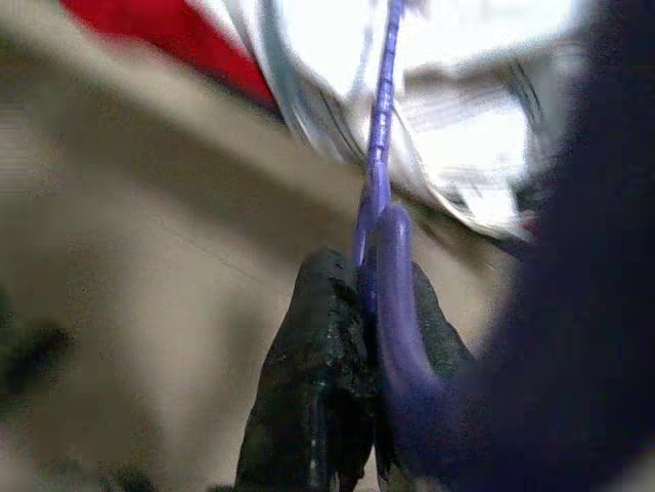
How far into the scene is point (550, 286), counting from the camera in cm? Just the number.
6.7
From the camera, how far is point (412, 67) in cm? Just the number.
18.9
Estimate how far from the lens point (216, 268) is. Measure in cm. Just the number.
88.8
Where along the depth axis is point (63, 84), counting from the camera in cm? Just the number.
96.5
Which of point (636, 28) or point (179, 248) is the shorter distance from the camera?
point (636, 28)
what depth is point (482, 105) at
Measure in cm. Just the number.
21.3
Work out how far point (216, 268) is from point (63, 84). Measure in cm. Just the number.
58.4
